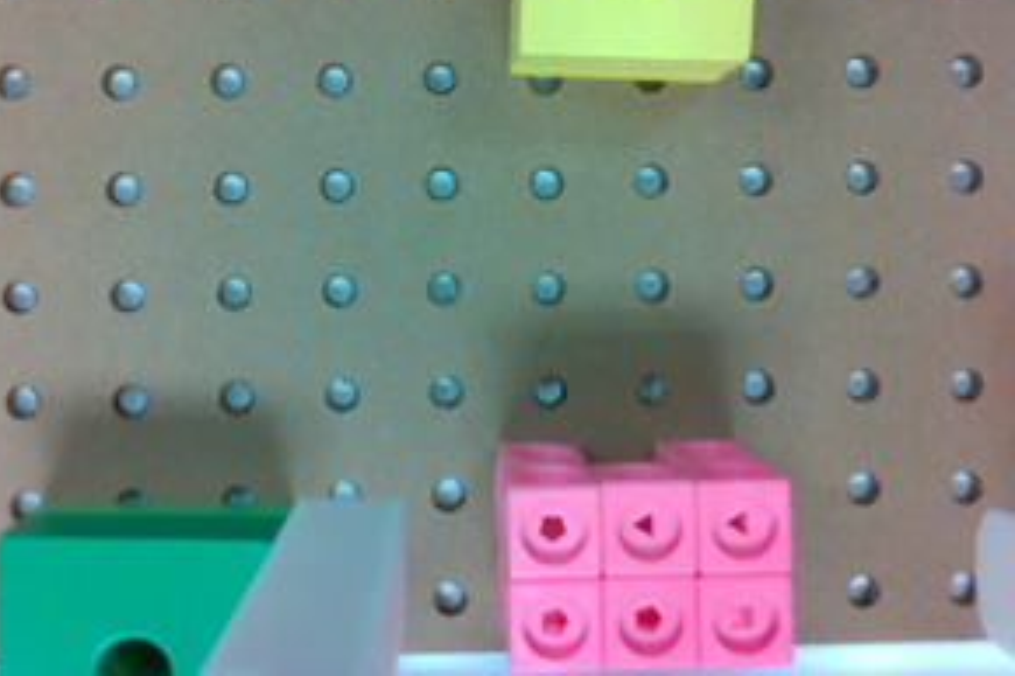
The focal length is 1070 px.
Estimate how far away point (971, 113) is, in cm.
26.1
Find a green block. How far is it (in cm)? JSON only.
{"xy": [117, 590], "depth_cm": 23.0}
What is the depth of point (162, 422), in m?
0.26
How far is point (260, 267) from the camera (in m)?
0.26
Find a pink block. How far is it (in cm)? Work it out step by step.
Location: (743, 611)
Edge pixels: (700, 624), (791, 619)
Apparent size = √((791 - 700)² + (624 - 619)²) = 91 px
Real size ≈ 1.9 cm
Depth = focal length × real size / apparent size = 1070 × 1.9 / 91 = 22.3 cm
